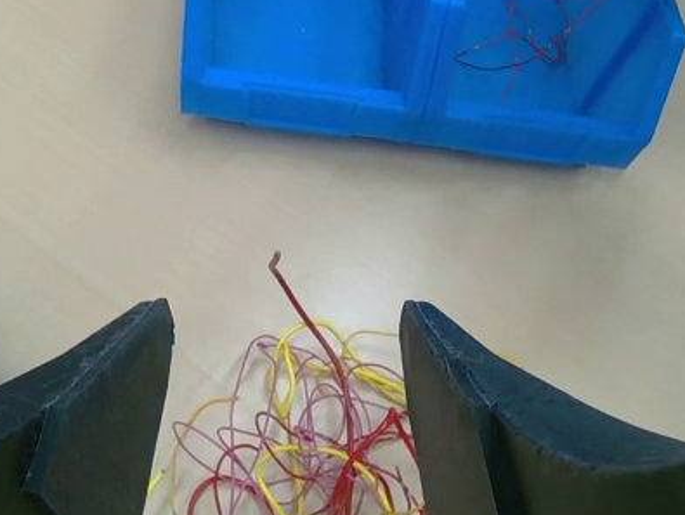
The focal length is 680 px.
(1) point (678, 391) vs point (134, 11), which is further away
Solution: point (134, 11)
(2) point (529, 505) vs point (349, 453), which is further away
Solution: point (349, 453)
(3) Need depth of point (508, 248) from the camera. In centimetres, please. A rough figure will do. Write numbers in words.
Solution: forty-five centimetres
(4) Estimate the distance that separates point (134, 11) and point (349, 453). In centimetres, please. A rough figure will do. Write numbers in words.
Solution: thirty-six centimetres
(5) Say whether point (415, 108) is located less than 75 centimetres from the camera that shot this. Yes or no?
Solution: yes
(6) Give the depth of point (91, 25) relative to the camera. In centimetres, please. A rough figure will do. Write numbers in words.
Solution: forty-eight centimetres
